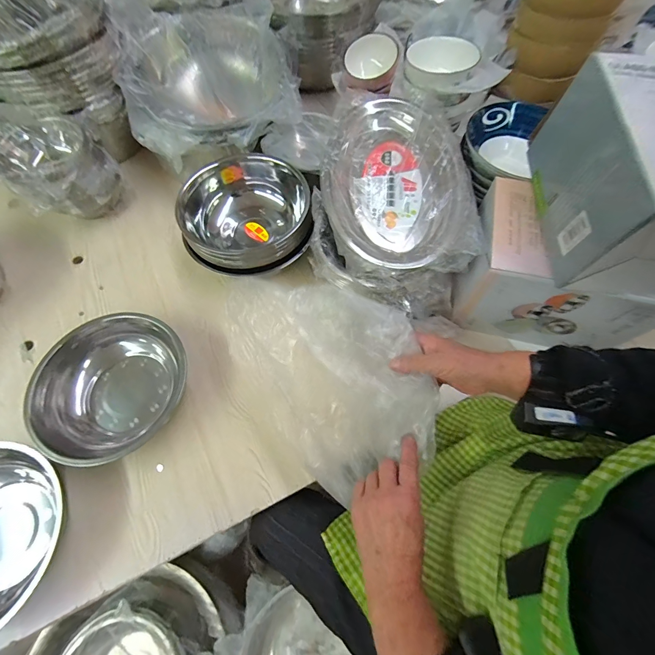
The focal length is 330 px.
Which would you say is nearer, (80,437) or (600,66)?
(600,66)

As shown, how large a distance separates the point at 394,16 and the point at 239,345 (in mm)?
865

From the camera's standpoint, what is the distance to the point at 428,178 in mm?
523

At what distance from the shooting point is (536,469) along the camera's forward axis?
0.362m

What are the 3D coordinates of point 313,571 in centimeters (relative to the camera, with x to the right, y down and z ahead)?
(-1.8, 30.9, 41.5)

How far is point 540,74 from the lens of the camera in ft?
2.136

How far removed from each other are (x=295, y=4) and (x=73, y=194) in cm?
70.8

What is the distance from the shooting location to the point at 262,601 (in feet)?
2.082

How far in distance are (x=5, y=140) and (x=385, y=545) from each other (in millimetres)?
873

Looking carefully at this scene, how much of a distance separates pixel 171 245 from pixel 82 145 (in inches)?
8.87

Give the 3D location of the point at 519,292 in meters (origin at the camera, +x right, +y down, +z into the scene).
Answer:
(0.261, -0.048, 0.445)

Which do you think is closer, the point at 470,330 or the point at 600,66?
the point at 600,66

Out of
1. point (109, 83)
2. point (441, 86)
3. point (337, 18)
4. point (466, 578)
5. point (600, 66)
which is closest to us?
point (466, 578)

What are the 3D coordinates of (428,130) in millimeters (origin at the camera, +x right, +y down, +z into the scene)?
(164, -320, 531)

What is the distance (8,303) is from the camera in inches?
24.03

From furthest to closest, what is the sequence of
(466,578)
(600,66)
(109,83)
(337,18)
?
(337,18) → (109,83) → (600,66) → (466,578)

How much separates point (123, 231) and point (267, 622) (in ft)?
2.752

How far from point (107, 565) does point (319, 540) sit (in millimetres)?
283

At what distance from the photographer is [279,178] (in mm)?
603

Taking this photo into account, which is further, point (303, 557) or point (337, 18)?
point (337, 18)

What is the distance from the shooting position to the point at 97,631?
621 millimetres

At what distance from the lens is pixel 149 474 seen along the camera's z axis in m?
0.483

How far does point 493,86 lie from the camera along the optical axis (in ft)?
1.802
